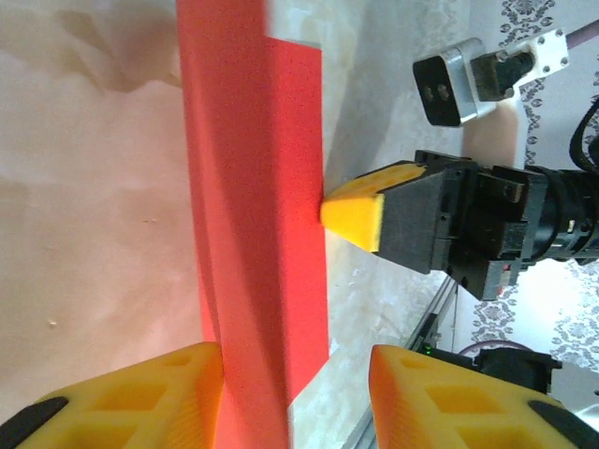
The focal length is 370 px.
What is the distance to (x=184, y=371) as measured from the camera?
7.5 centimetres

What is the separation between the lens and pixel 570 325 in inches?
25.09

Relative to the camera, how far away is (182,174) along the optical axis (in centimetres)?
13.1

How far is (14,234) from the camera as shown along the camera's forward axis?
0.295ft

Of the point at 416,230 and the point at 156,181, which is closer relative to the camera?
the point at 156,181

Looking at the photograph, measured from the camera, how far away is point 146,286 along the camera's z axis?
4.88 inches

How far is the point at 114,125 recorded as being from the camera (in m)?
0.108

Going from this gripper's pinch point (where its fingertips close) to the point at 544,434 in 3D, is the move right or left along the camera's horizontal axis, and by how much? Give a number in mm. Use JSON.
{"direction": "right", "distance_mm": 37}

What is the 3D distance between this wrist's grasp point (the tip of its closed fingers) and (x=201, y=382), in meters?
0.026

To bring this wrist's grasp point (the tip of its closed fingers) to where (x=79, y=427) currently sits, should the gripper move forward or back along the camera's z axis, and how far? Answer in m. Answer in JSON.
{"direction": "back", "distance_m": 0.035}

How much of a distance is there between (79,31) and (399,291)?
0.354 meters

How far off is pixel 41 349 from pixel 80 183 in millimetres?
46

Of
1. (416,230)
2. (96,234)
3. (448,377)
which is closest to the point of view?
(448,377)

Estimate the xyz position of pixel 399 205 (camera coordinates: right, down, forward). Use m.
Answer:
(0.056, -0.012, 0.194)

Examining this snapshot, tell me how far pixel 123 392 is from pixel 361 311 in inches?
9.70

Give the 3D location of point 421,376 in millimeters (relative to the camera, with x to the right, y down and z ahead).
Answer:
(26, 30, 73)

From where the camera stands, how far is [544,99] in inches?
23.02

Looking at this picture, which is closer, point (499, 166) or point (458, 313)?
point (499, 166)

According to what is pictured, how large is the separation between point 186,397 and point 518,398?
0.060m

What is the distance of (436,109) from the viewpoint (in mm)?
221

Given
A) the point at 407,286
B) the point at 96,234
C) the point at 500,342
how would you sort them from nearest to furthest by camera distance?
the point at 96,234
the point at 407,286
the point at 500,342

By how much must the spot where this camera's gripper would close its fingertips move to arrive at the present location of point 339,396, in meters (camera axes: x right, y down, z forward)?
(0.034, 0.092, 0.182)

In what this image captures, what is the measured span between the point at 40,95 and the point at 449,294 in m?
0.686

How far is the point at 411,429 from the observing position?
0.213 feet

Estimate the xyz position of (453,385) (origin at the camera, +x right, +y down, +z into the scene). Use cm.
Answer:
(3.1, 3.1, 7.1)

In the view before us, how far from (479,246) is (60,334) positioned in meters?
0.191
